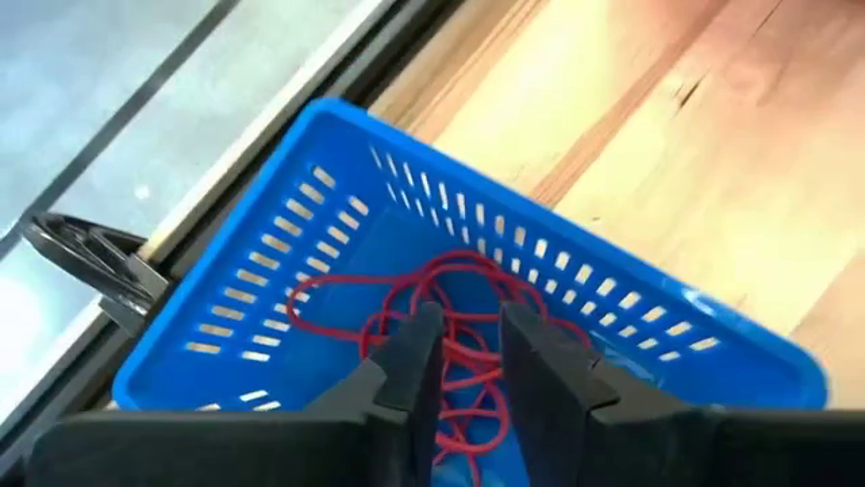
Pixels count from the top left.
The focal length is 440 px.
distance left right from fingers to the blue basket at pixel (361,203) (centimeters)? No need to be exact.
left by 4
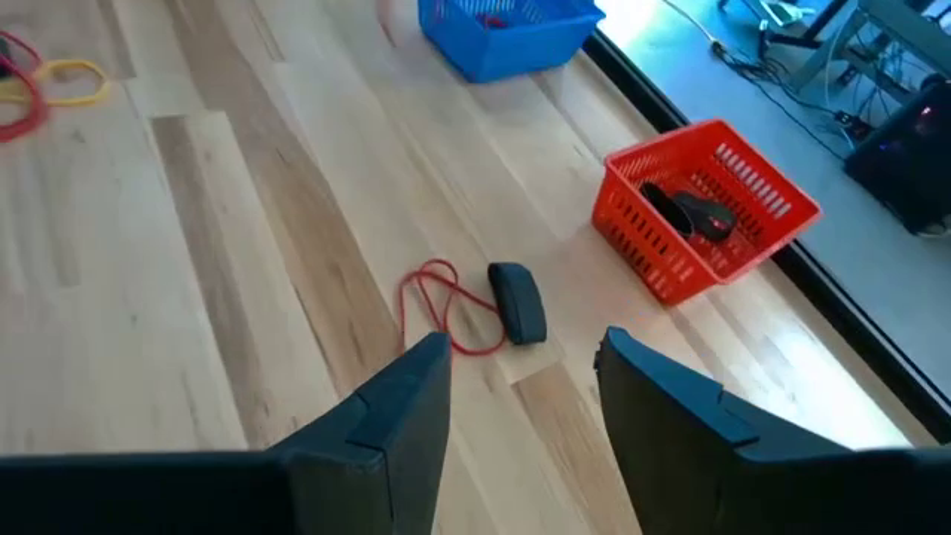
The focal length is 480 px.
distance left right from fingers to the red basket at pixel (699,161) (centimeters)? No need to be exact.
right by 17
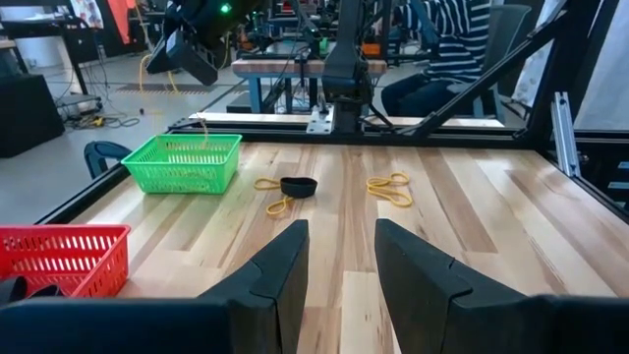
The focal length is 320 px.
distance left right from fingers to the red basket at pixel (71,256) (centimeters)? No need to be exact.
left by 26
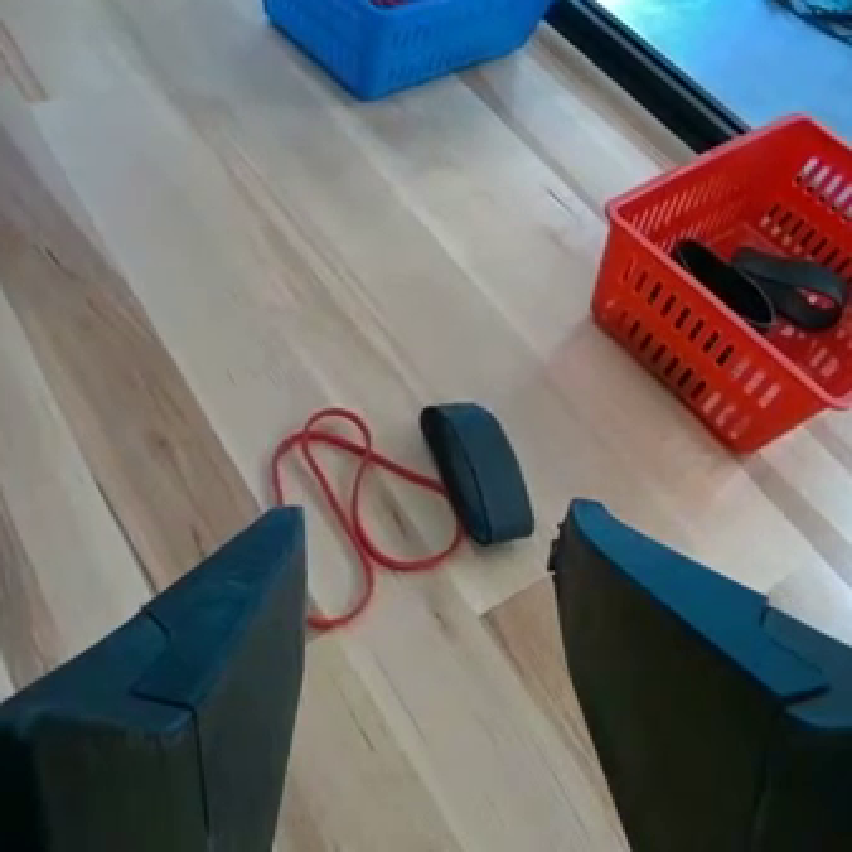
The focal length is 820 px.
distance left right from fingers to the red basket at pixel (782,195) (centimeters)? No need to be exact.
right by 19
